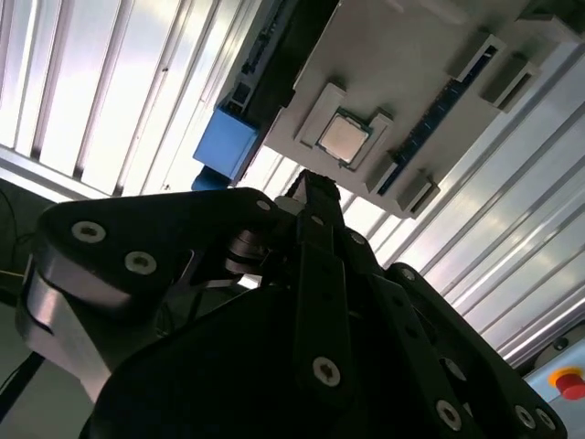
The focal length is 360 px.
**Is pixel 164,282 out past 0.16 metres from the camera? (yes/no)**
No.

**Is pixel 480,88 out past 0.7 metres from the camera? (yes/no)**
No.

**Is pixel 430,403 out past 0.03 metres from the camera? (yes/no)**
Yes.

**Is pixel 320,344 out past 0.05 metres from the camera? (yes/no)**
Yes.

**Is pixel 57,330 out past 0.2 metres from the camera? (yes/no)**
No.

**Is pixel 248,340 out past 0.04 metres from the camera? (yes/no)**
Yes.

